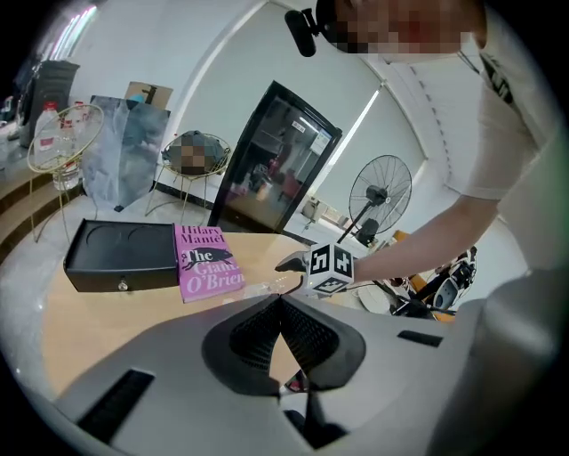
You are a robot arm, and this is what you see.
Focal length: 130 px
**Question:** Who is nearer to the camera, the surface at (251, 248) or the surface at (292, 211)?
**Answer:** The surface at (251, 248).

**Question:** Who is nearer to the camera, the surface at (200, 264) or the surface at (315, 199)?
**Answer:** The surface at (200, 264).

**Question:** How far away does the surface at (317, 225) sit from the point where this was shot? Give it in m.
**Answer:** 1.76 metres.

